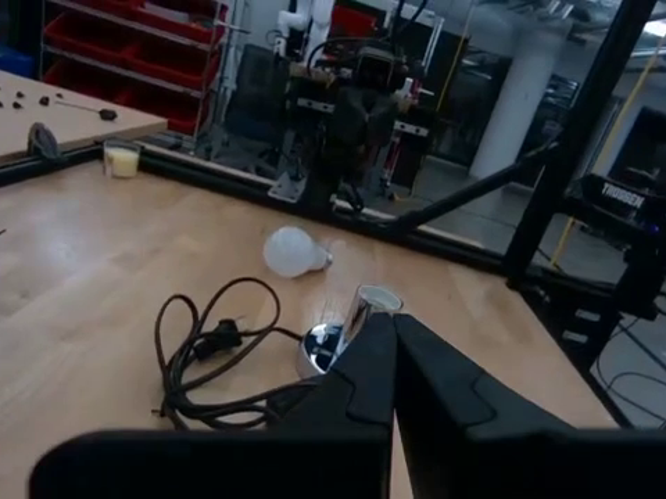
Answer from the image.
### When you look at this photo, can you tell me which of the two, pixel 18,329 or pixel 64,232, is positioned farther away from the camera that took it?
Pixel 64,232, I'd say.

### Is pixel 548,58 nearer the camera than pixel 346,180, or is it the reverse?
Pixel 346,180, I think.

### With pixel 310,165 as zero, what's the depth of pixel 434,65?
3561 millimetres.

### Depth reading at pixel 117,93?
Roughly 3145 millimetres.

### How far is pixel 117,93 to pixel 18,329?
About 3278 millimetres apart.

